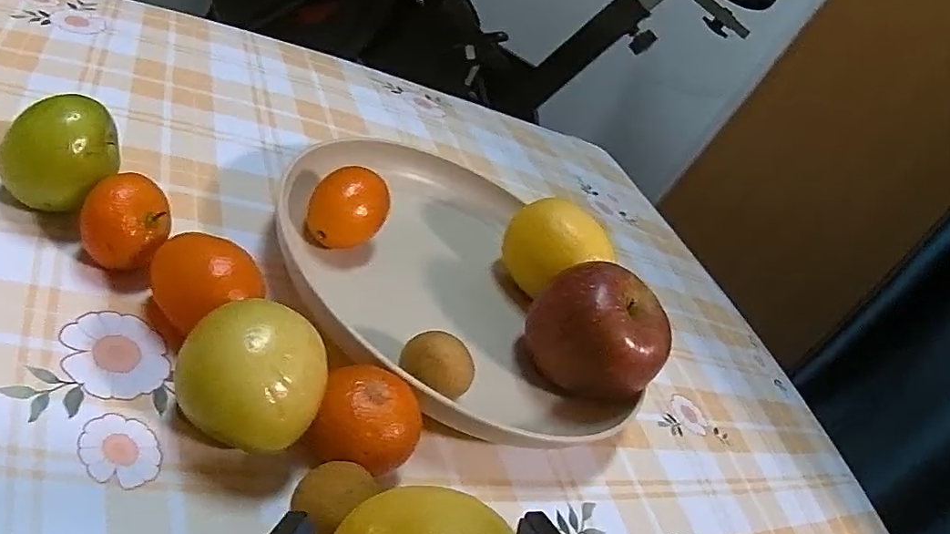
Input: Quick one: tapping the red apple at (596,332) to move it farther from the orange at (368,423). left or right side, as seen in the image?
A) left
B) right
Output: A
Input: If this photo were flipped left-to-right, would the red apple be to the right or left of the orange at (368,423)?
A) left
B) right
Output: A
